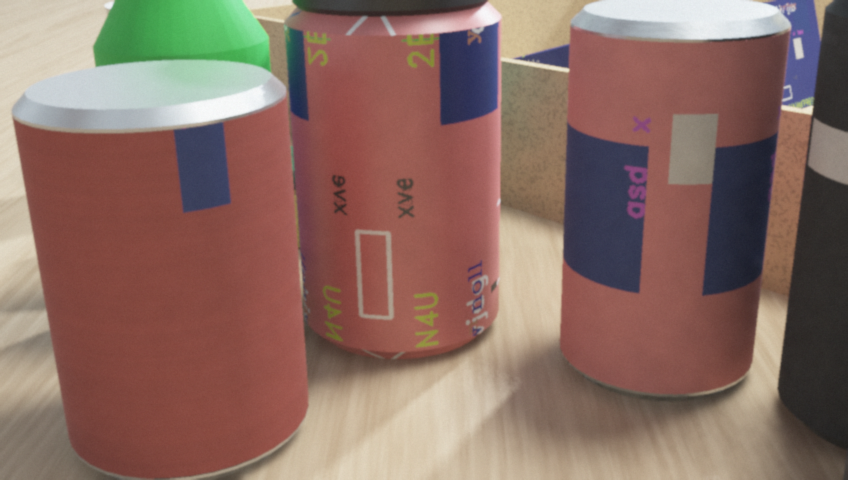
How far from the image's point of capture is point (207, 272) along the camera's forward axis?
25.4 cm

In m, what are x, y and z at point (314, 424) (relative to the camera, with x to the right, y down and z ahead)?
(-0.035, 0.059, 0.306)

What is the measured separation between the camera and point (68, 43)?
1.021m

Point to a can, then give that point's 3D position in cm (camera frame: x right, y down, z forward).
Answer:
(669,191), at (7.3, -1.4, 28.6)

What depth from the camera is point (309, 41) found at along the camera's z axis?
1.018 ft

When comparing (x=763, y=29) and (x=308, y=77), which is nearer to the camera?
(x=763, y=29)

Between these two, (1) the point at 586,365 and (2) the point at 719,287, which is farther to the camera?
(1) the point at 586,365

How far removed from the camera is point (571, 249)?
318 millimetres

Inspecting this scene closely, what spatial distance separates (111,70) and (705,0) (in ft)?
0.618

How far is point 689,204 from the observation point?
0.286 m

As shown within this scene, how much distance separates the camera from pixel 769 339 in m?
0.354

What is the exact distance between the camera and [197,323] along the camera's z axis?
0.844 feet

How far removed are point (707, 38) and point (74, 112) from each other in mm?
170

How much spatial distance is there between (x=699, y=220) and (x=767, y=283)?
124 mm

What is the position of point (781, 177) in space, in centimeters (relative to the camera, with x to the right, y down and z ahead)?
(14.0, -2.4, 37.8)

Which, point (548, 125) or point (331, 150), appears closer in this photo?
point (331, 150)

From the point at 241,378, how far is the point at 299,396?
30 millimetres

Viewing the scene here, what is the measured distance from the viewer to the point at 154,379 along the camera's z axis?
0.260m
